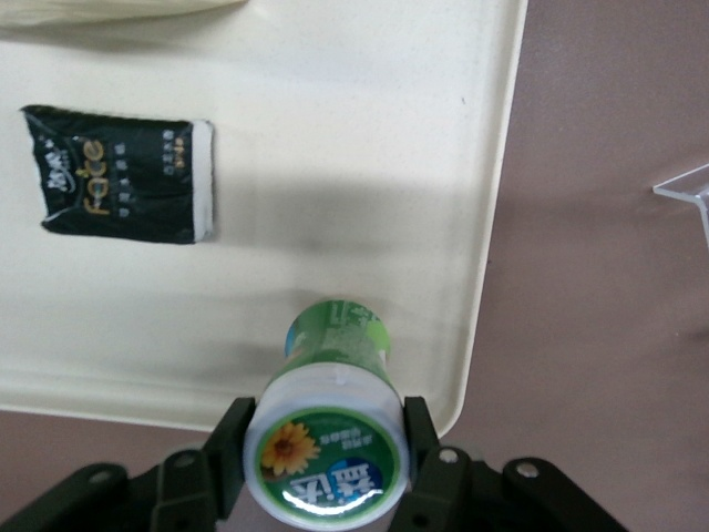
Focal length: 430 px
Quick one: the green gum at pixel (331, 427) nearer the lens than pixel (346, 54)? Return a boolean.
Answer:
True
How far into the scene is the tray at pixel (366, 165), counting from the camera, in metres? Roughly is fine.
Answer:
0.20 metres
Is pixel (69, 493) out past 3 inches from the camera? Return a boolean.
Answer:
True
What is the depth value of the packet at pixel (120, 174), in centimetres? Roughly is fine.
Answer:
18 centimetres
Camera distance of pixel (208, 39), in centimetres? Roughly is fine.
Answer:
19 centimetres
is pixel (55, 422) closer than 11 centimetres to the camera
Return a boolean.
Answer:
False
